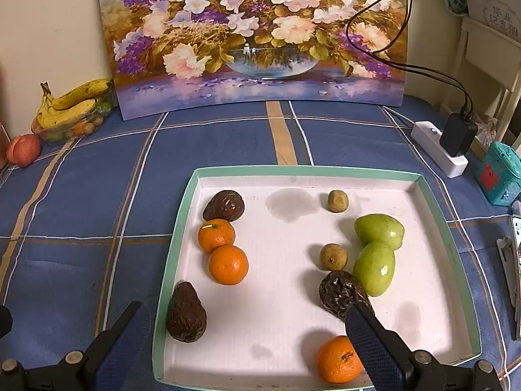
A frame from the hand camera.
If the flower painting and the orange at pixel 227,263 were slid sideways until both sat on one line of sight from the camera, which would be hidden behind the other, the orange at pixel 227,263 or the flower painting?
the flower painting
Using top-left origin pixel coordinates, which of the dark wrinkled fruit at pixel 185,318 or the flower painting has the minimum vertical coordinate?
the flower painting
